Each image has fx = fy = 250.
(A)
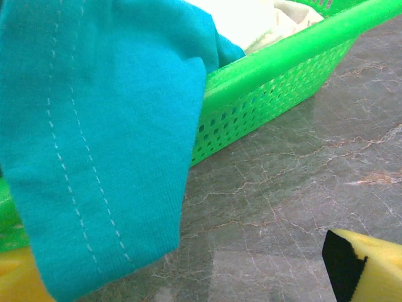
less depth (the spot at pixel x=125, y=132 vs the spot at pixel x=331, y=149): spot at pixel x=125, y=132
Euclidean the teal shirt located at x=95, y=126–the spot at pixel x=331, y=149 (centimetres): 17.5
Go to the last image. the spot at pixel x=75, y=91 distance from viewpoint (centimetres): 6.7
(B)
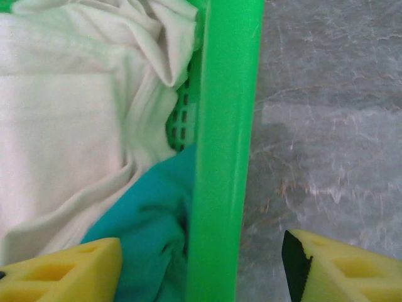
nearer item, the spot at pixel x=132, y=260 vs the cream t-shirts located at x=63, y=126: spot at pixel x=132, y=260
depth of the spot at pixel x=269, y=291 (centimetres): 16.8
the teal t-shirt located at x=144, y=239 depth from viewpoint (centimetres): 10.1
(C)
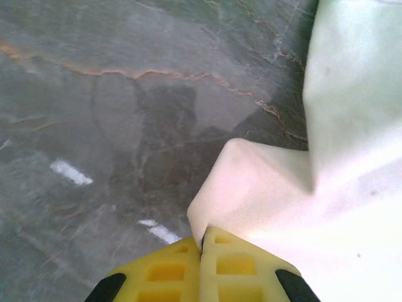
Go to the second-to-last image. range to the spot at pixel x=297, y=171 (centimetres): 15.9
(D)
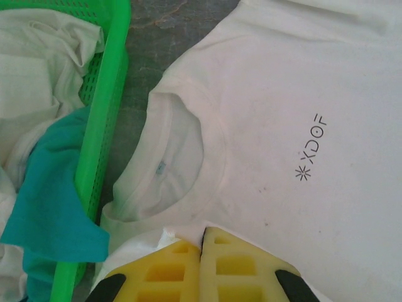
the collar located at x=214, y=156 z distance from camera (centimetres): 28.9
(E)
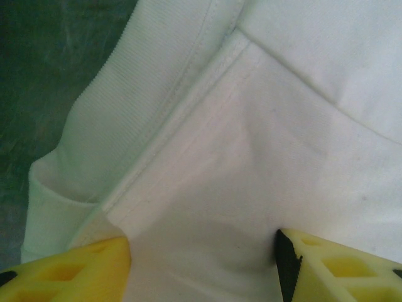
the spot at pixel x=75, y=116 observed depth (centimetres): 9.6
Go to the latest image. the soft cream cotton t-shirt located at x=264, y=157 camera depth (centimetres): 9.8
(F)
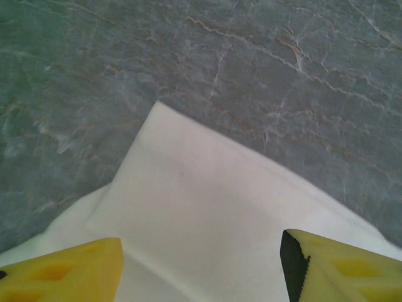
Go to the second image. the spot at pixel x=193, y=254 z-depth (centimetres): 8.2
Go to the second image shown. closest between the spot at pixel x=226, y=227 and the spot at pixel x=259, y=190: spot at pixel x=226, y=227
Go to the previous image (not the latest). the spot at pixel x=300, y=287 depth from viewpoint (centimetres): 7.1
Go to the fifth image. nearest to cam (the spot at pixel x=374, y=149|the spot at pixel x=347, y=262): spot at pixel x=347, y=262
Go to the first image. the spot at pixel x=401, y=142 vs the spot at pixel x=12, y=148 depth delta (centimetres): 12.3
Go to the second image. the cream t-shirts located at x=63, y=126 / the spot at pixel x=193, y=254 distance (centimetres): 8.7
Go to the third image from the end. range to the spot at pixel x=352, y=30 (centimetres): 29.4
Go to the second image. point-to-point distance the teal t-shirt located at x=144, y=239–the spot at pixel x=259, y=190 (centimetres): 9.1
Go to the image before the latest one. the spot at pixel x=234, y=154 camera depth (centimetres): 9.8
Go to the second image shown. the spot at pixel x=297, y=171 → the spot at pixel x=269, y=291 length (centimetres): 8.5
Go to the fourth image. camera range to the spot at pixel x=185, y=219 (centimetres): 28.2
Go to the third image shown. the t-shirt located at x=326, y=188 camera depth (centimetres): 12.3
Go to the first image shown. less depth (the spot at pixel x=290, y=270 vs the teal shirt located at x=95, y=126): teal shirt located at x=95, y=126
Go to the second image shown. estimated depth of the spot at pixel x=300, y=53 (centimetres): 15.4
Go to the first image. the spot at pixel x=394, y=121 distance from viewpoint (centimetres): 19.7
